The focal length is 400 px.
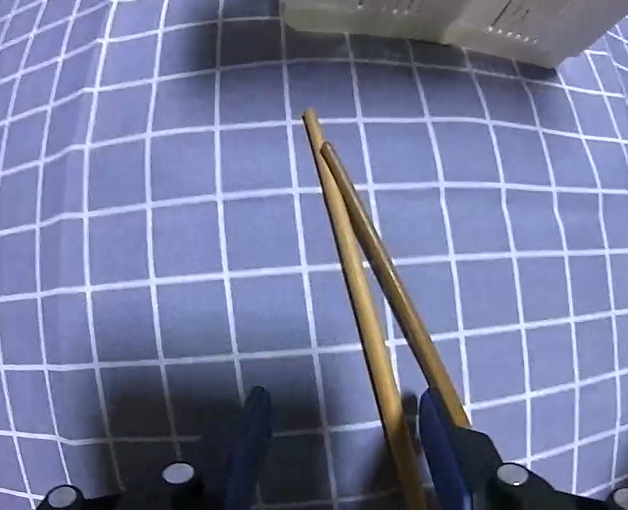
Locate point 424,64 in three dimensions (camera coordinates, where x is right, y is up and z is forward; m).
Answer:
(0.044, 0.081, 0.151)

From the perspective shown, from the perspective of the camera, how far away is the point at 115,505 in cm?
6.8

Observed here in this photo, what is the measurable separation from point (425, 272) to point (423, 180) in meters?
0.034

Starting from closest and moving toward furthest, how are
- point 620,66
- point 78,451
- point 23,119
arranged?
point 78,451
point 23,119
point 620,66

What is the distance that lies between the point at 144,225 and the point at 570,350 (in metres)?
0.171

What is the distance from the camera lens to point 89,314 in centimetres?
12.8

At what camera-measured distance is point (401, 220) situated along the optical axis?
13.9 cm

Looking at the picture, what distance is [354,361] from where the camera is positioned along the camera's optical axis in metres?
0.130

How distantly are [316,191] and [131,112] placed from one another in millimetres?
82

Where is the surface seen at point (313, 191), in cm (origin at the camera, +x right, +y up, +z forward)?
(0.0, 2.2, 13.9)

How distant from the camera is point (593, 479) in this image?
12.6 centimetres

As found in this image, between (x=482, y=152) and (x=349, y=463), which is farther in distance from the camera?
(x=482, y=152)

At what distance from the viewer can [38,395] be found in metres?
0.122

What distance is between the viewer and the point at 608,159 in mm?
150

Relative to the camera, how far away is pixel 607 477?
0.127m

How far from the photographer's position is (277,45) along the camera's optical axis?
0.487 feet

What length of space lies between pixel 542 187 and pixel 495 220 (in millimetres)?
30

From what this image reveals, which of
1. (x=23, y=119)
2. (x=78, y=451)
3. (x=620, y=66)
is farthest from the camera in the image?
(x=620, y=66)

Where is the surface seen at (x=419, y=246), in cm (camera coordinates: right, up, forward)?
(3.7, 0.3, 13.8)

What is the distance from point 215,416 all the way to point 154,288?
49 millimetres

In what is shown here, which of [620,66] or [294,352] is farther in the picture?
[620,66]

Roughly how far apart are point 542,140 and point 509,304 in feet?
0.245

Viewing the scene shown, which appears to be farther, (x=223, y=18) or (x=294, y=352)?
(x=223, y=18)
